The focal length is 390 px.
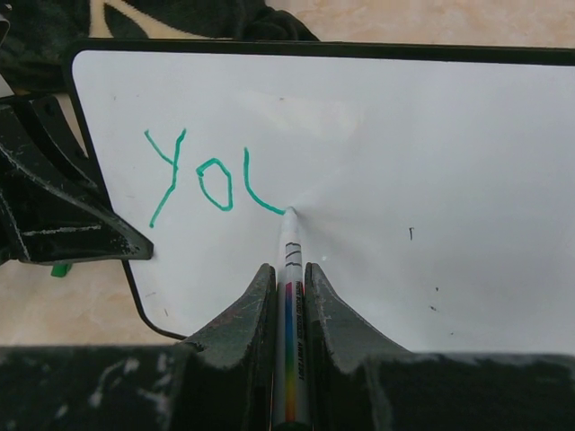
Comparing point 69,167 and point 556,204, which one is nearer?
point 556,204

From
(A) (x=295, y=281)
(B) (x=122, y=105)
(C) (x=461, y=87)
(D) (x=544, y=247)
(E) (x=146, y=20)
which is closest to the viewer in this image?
(A) (x=295, y=281)

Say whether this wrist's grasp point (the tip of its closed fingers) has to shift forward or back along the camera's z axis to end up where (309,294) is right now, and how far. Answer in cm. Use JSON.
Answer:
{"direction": "back", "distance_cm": 4.0}

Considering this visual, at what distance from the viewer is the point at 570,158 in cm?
15.2

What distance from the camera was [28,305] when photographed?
0.365 metres

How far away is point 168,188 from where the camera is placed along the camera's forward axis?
22.8 cm

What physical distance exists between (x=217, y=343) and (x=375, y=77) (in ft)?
0.412

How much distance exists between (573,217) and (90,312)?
1.190 feet

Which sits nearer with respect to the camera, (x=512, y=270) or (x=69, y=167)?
(x=512, y=270)

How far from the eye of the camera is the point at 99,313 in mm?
346

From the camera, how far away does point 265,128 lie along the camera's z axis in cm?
18.6

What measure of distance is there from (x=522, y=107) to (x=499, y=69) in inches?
0.70

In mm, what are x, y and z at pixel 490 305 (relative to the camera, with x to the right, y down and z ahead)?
(109, 48, 202)

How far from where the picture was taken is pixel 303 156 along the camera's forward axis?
18.8 centimetres

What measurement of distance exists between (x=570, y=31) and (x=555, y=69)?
0.310 metres

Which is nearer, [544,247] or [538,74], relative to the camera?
[538,74]

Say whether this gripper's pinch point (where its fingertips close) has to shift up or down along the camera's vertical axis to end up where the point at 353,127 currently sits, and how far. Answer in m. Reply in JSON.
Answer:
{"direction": "up", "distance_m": 0.061}

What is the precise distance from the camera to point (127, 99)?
0.204 meters

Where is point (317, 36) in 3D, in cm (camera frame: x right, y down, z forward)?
(3.3, -19.7, 42.5)

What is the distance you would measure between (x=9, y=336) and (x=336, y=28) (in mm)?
442

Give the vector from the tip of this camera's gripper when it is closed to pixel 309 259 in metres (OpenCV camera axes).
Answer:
(0.010, 0.004, 0.072)

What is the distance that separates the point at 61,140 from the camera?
10.23 inches

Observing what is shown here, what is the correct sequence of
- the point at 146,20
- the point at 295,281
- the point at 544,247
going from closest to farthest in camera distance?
1. the point at 295,281
2. the point at 544,247
3. the point at 146,20

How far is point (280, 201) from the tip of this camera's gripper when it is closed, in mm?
65

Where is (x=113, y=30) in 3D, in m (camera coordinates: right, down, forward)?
(-0.158, -0.168, 0.360)

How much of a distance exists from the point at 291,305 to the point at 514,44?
15.44 inches

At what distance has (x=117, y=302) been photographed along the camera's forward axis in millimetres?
347
